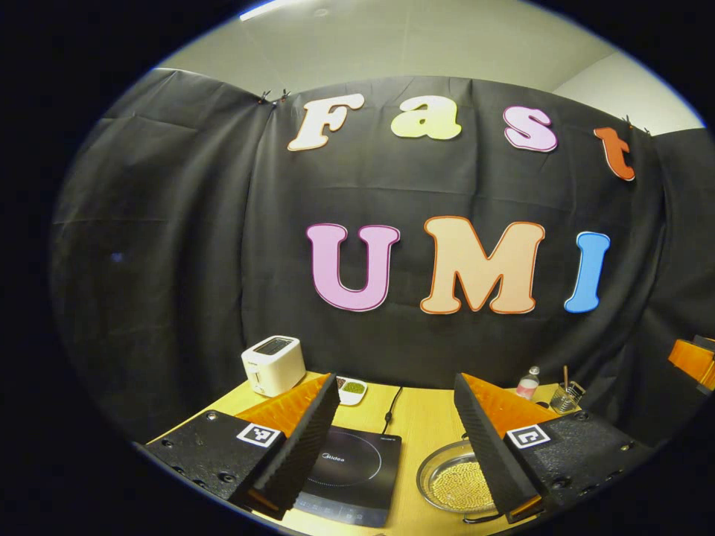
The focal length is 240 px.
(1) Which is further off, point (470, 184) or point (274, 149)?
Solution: point (274, 149)
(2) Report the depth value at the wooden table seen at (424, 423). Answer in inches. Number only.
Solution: 18.9
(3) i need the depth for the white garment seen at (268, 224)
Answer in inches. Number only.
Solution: Not found.
